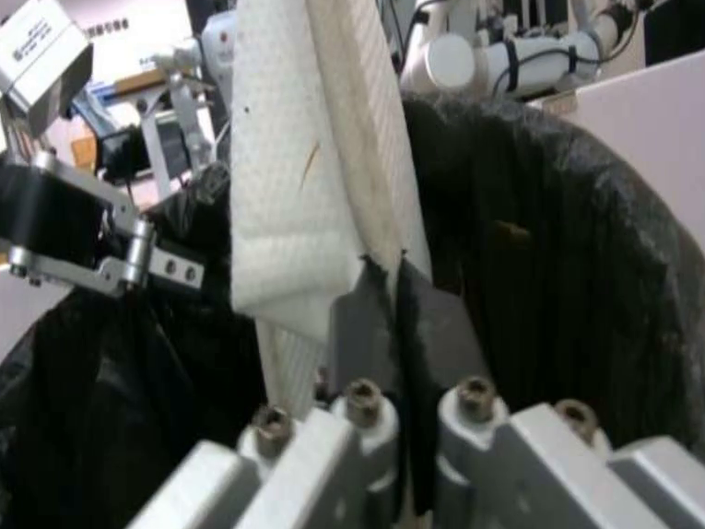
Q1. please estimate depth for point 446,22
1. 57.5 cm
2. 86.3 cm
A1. 2. 86.3 cm

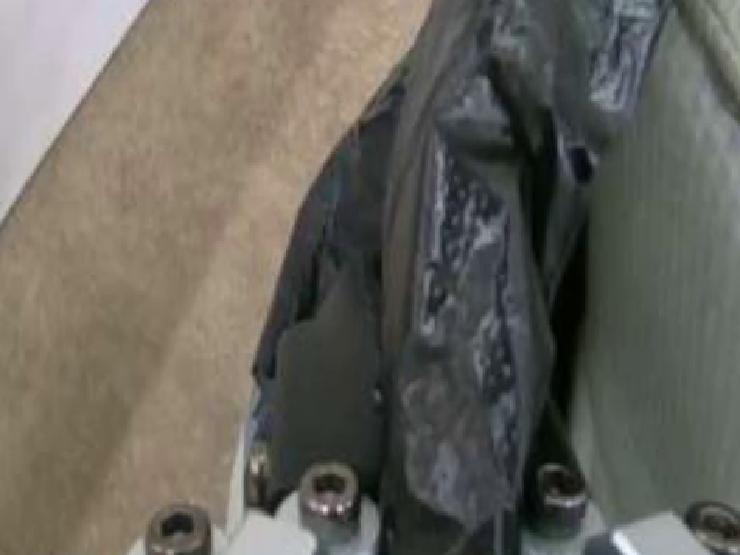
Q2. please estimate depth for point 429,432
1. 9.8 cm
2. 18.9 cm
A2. 1. 9.8 cm

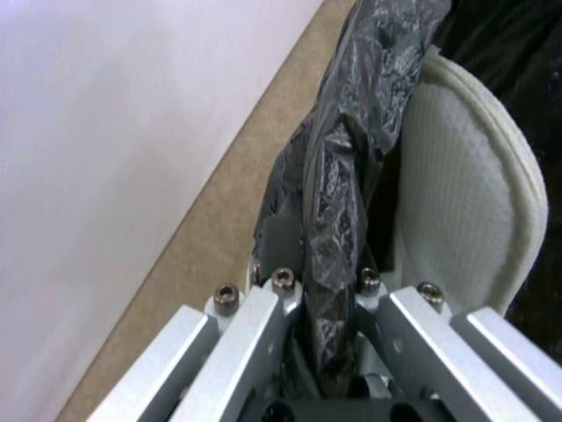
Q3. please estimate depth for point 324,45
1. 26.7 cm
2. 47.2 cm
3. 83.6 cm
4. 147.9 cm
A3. 3. 83.6 cm

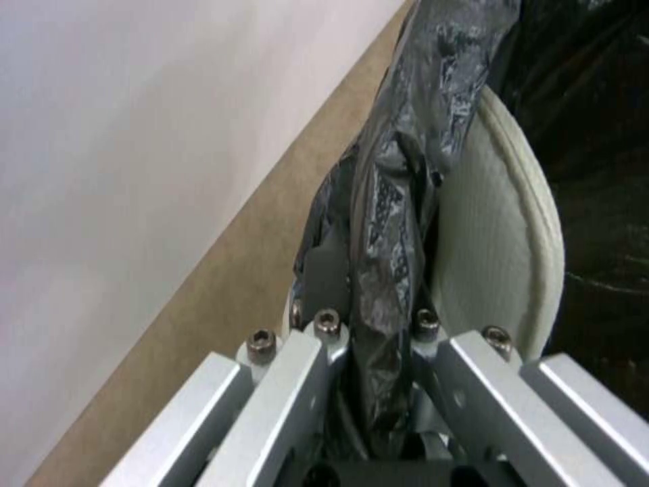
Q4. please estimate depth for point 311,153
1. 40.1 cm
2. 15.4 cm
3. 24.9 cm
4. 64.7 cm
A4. 4. 64.7 cm

